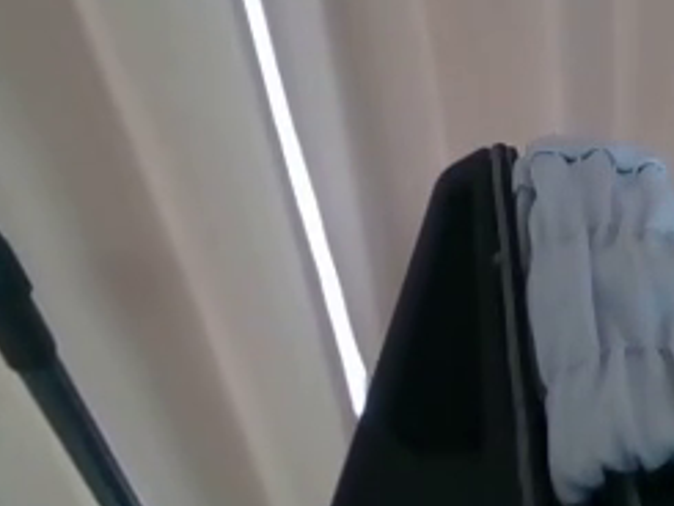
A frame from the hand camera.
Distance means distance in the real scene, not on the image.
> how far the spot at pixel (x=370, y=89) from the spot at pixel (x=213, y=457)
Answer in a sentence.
The spot at pixel (x=370, y=89) and the spot at pixel (x=213, y=457) sit about 49.3 cm from each other.
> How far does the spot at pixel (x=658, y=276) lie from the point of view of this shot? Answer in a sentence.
Measured from the camera, the spot at pixel (x=658, y=276) is 9.6 cm away.
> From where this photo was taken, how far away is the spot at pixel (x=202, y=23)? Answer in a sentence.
The spot at pixel (x=202, y=23) has a depth from the camera of 60.3 cm.
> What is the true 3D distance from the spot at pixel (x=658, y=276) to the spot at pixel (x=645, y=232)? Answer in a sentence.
The straight-line distance between the spot at pixel (x=658, y=276) and the spot at pixel (x=645, y=232) is 0.7 cm.
